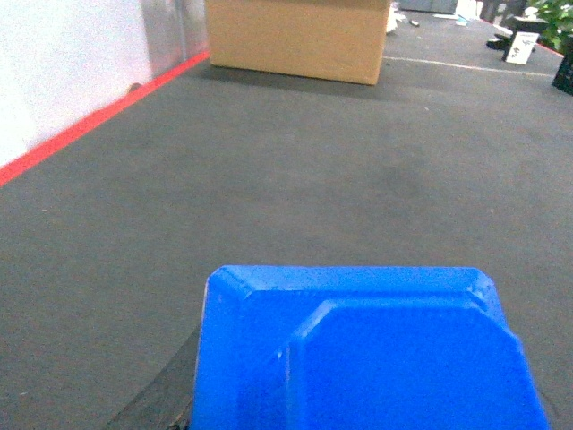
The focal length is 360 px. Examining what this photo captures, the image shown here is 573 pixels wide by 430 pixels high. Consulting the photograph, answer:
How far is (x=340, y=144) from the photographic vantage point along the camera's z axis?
645 millimetres

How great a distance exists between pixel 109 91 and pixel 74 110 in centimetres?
11.3

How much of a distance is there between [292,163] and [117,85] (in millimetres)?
464

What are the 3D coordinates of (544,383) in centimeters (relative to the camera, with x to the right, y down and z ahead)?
(20.4, 13.0, 29.4)

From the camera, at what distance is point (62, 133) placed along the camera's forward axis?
2.070 feet

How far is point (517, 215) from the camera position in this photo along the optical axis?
0.497 meters

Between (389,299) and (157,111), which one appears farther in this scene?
(157,111)

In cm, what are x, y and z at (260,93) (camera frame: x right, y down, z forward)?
(-7.9, -30.7, 84.6)

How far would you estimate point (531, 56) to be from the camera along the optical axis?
4.631ft

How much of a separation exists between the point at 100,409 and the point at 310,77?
898 mm

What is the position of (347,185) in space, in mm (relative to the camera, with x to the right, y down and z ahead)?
(78, -57, 531)

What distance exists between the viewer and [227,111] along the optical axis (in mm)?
744

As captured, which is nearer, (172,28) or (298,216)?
(298,216)

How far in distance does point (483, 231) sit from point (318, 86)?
60.8 cm

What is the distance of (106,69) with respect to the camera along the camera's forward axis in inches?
28.53

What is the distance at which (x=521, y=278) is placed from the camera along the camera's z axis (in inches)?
15.51

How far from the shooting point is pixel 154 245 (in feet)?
1.318

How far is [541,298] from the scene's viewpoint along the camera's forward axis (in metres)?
0.371

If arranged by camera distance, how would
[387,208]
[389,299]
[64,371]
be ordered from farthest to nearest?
[387,208] > [64,371] > [389,299]

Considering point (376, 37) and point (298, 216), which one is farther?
point (376, 37)

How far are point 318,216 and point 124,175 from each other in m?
0.288

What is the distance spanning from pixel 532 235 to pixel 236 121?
20.73 inches

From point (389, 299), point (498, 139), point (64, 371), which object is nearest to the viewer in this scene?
point (389, 299)
